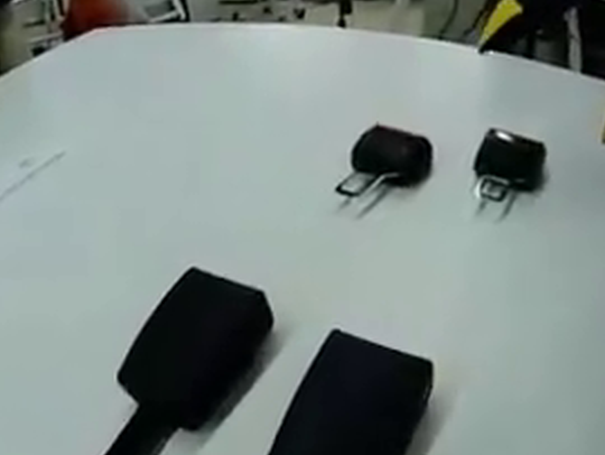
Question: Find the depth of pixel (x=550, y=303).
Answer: It's 24.2 cm away.

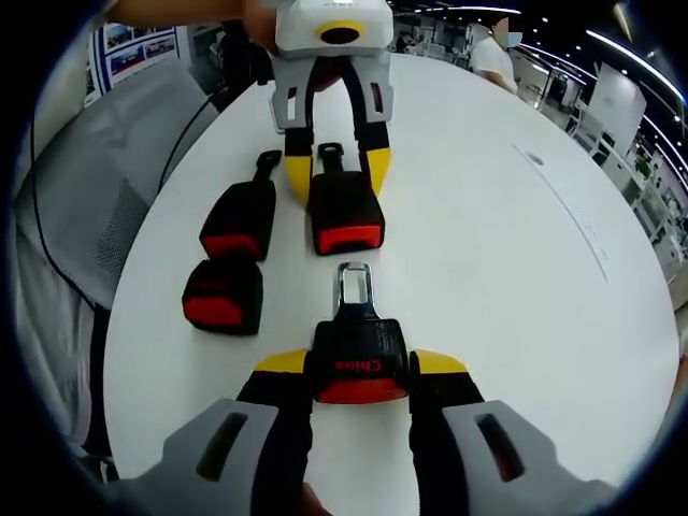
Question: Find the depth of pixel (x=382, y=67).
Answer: It's 12.5 cm away.

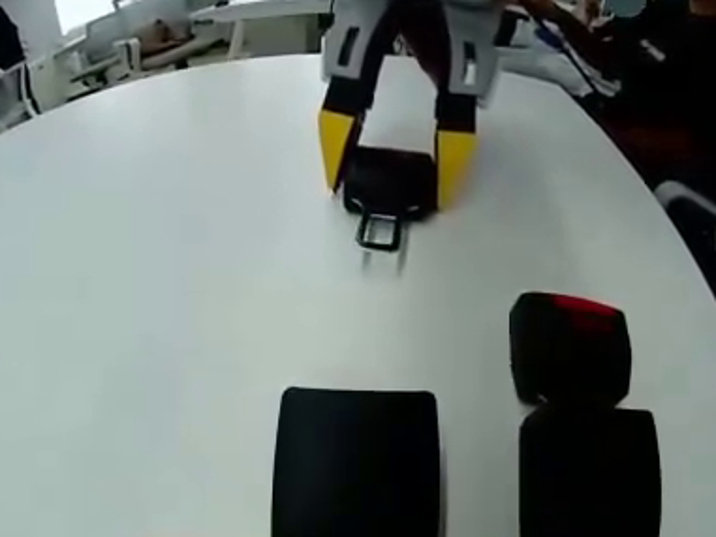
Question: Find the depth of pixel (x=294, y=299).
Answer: It's 18.4 cm away.

